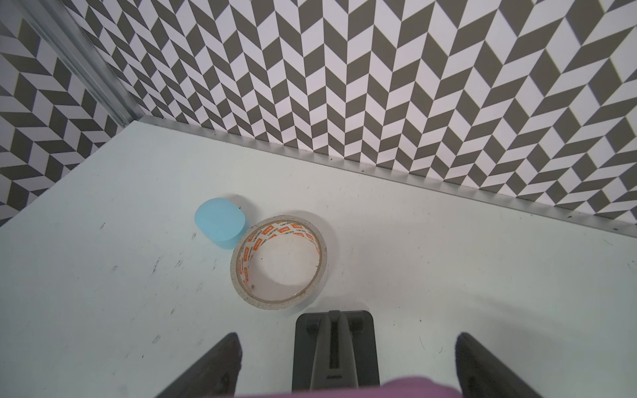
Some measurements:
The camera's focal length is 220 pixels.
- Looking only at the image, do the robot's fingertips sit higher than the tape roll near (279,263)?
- No.
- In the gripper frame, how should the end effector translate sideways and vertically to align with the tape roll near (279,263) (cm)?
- 6.6 centimeters to the left, 6.3 centimeters down.
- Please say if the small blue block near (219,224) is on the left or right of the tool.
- Left.
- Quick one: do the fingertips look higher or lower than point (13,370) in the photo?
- Higher.
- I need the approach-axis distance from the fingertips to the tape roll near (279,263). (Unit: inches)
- Around 5.2 inches.
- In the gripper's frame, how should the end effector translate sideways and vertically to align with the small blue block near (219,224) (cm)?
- 13.0 centimeters to the left, 2.6 centimeters down.
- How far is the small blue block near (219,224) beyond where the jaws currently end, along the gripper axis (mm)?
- Around 149 millimeters.
